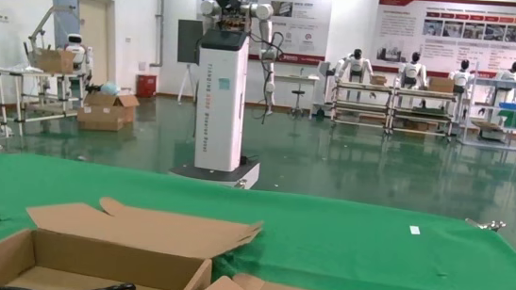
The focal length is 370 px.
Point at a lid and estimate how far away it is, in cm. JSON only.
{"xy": [159, 232], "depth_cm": 57.0}
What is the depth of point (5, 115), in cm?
417.6
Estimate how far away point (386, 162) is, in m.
4.29
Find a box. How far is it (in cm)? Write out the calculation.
Pixel: (105, 112)
Edges: (78, 110), (134, 113)
Span in the image = √((134 − 78)² + (113 − 110)²) = 56 px
Actual span ≈ 70.3 cm
Depth = focal length × actual span / span in the image = 370 × 70.3 / 56 = 464.5 cm
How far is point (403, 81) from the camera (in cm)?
594.2
